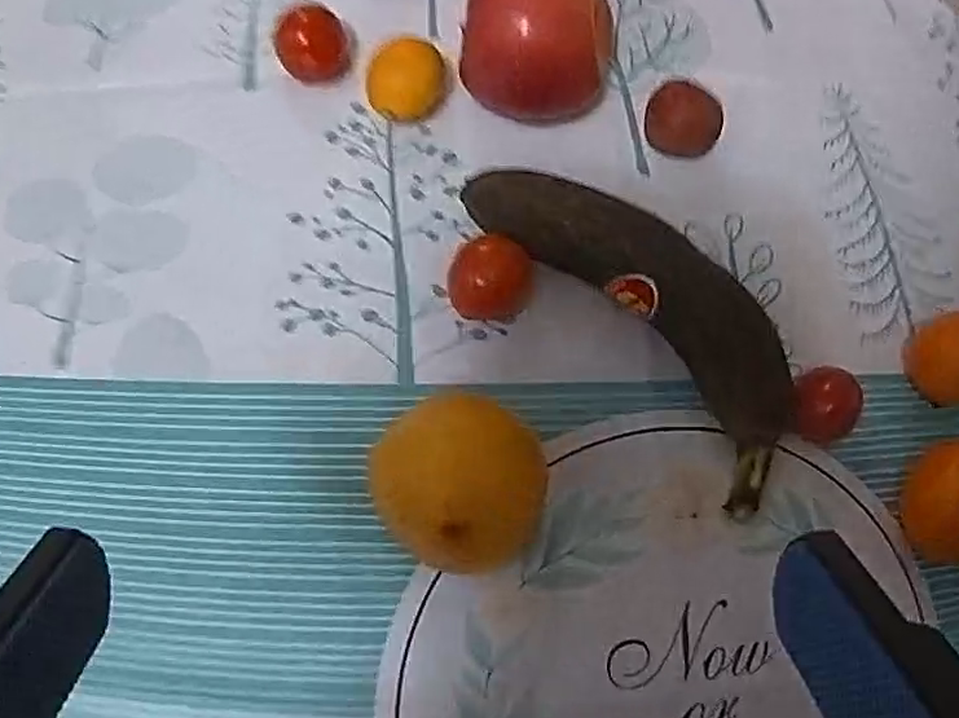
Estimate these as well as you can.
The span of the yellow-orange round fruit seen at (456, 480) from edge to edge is 0.054m.
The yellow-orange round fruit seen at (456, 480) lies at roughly 0.215m from the camera.
